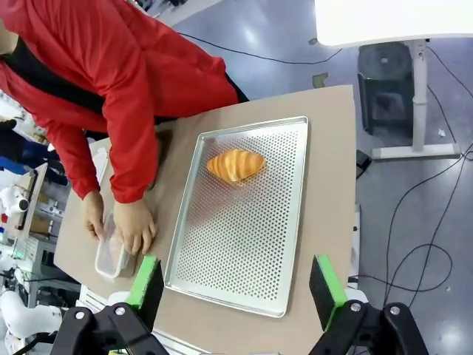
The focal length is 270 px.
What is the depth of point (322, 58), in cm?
175.2
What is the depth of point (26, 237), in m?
1.340
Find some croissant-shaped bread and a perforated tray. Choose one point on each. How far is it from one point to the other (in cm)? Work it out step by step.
Croissant-shaped bread: pixel (235, 164), depth ≈ 56.3 cm
Perforated tray: pixel (232, 253), depth ≈ 53.6 cm
Gap across the image ≈ 18.3 cm
Depth gap = 56.3 - 53.6 = 2.7 cm
Total distance = √(gap across the image² + depth gap²) = √(18.3² + 2.7²) = 18.5 cm
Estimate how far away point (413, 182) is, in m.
1.130
